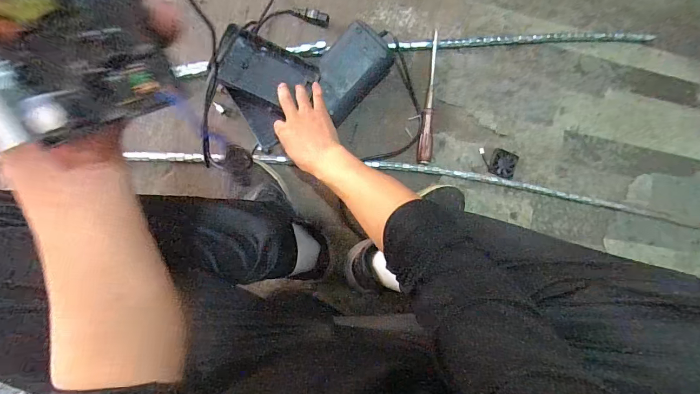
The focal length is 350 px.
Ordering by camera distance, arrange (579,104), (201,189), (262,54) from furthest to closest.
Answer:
1. (579,104)
2. (201,189)
3. (262,54)

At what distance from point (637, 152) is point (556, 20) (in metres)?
0.330

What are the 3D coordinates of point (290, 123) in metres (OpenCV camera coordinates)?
(-0.090, -0.111, 0.537)

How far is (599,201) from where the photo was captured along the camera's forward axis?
74.6cm

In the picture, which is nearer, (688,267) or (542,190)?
(542,190)

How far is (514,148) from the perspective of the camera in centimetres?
71.4

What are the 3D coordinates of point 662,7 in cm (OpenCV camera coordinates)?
(69.3, -42.0, 78.5)

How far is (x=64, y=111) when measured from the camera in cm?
15.5

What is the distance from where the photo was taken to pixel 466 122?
699mm

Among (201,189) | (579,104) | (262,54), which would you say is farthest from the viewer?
(579,104)

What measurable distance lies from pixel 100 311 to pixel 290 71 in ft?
1.502

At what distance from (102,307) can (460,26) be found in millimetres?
724

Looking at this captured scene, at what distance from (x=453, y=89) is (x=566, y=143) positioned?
0.273 metres

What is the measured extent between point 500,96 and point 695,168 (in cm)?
45.6

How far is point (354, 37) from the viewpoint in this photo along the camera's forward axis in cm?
60.4

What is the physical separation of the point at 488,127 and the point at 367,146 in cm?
24.9

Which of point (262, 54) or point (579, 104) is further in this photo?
point (579, 104)

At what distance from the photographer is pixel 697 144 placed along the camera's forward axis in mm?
787

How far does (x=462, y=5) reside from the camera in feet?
2.313

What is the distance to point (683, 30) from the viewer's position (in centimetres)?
80.3

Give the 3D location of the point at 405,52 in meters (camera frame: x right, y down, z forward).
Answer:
(0.108, -0.278, 0.682)

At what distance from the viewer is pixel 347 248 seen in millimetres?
654

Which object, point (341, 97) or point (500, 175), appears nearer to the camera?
point (341, 97)
